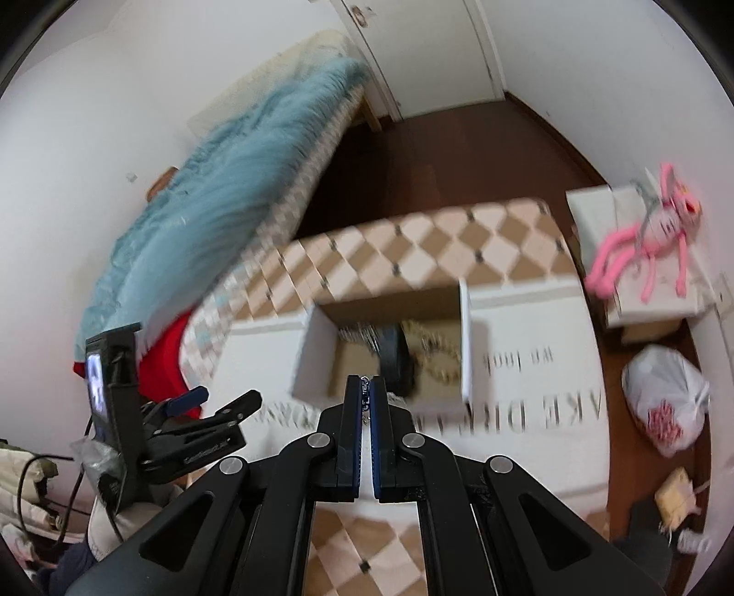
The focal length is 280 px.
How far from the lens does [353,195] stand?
1.429m

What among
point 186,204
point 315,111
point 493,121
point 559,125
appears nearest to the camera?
point 186,204

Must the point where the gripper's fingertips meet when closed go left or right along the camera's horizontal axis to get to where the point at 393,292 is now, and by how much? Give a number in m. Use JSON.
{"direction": "right", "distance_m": 0.030}

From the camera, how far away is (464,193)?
3.647ft

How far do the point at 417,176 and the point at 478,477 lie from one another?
1.463 meters

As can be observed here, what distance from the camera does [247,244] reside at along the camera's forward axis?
2.017 feet

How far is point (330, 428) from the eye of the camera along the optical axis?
0.296 ft

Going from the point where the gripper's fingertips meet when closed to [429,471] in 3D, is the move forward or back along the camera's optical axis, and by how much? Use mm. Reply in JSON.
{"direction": "back", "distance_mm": 66}

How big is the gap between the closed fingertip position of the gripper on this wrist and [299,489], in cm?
7.5

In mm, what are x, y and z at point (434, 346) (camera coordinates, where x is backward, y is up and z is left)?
(-316, -40, -80)

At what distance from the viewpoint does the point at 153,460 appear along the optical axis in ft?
0.412

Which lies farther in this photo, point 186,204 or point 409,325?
point 186,204

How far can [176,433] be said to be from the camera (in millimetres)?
168

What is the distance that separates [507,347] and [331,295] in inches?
10.42

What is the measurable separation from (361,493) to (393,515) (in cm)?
4.4

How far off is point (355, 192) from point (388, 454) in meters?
1.527

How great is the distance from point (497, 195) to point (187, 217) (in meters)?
1.123

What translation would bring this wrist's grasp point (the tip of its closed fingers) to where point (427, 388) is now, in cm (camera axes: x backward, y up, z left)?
(-16.6, -4.6, -6.8)

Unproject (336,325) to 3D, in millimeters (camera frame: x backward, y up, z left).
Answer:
(-375, -18, 38)

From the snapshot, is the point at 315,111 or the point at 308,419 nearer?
the point at 308,419

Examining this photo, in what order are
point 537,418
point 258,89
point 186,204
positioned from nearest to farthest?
point 537,418 < point 186,204 < point 258,89

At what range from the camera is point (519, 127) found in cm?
124.8

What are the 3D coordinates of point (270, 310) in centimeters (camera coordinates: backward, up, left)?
(-47.7, 0.3, 16.5)

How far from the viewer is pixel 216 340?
19.44 inches

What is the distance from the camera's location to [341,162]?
5.717 ft

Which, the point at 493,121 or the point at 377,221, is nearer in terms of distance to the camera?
the point at 377,221

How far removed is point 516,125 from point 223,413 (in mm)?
1936
